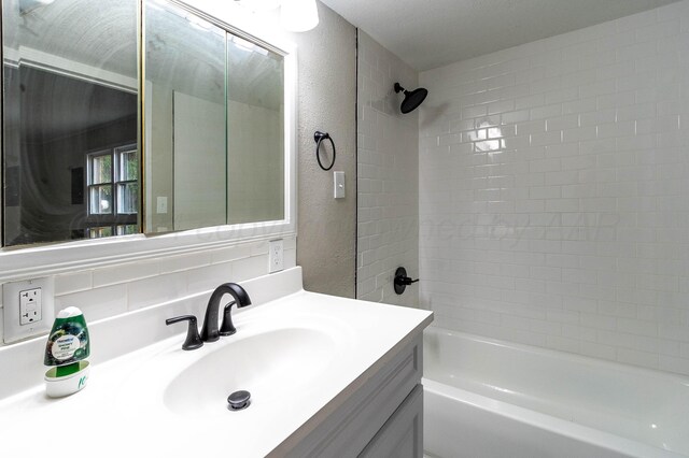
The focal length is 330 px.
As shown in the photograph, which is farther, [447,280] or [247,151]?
[447,280]

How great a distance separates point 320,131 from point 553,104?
148cm

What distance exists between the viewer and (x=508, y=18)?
1.79 metres

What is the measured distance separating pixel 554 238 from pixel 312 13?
1.84 m

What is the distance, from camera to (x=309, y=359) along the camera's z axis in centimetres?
100

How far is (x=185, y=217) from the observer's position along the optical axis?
104cm

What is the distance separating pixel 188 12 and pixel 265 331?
1.01 metres

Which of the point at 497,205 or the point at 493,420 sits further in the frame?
the point at 497,205

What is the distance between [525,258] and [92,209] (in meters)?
2.24

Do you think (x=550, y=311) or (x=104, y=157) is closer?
(x=104, y=157)

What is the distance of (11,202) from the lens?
2.27 ft

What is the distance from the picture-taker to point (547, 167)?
204cm

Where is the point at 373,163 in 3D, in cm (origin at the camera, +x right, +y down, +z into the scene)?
(17, -39, 199)

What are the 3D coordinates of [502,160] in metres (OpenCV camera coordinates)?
(1.04, -0.45, 2.19)

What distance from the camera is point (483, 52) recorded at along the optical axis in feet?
7.14

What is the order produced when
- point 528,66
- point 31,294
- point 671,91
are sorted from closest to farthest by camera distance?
1. point 31,294
2. point 671,91
3. point 528,66

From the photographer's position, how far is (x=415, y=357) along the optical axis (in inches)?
40.9

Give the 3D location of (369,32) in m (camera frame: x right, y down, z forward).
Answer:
(0.14, -1.12, 1.90)

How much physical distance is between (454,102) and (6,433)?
2.55 metres

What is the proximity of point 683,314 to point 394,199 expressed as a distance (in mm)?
1638

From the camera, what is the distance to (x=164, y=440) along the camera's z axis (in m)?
0.53

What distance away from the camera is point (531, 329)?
2.13 m

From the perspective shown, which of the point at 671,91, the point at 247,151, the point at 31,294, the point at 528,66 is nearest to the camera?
the point at 31,294
